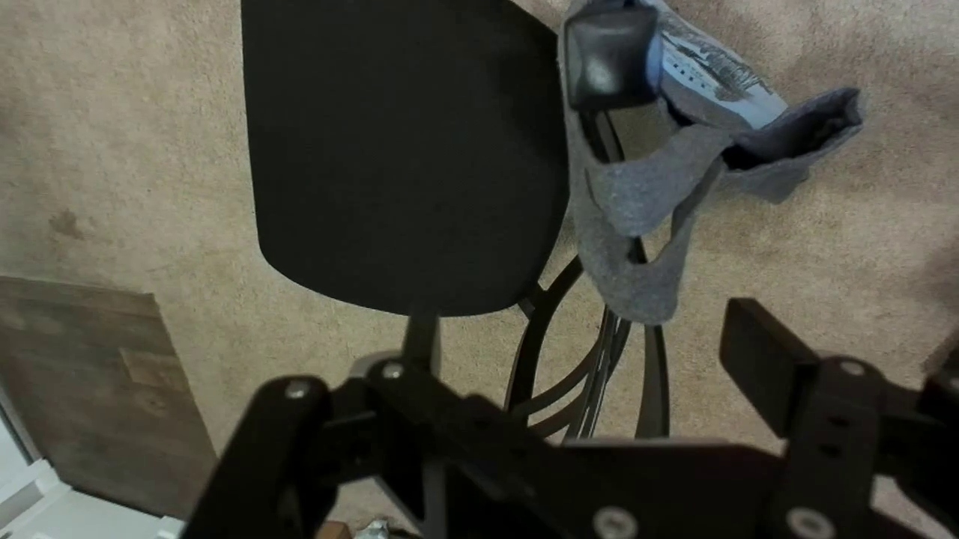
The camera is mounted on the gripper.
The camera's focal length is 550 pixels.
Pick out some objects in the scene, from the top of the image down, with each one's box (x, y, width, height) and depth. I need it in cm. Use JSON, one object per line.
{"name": "black chair", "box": [242, 0, 387, 436], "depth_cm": 65.2}
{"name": "black plastic part", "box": [563, 1, 99, 111], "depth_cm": 14.5}
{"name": "gray fabric garment", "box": [565, 73, 297, 252], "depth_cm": 17.4}

